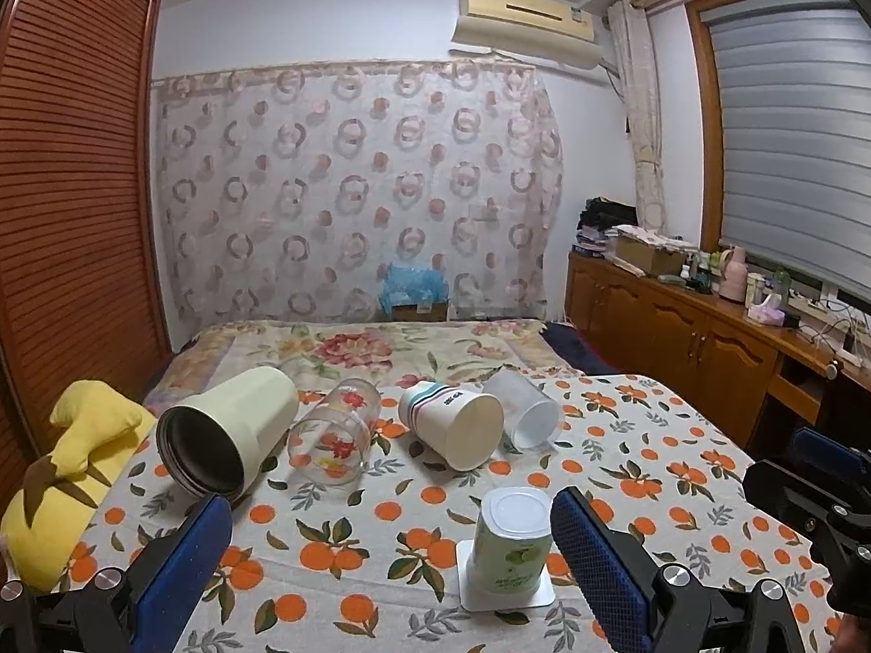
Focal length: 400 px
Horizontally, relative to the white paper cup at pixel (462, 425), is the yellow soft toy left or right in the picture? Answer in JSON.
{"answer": "left"}

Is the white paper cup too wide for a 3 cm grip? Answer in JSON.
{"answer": true}

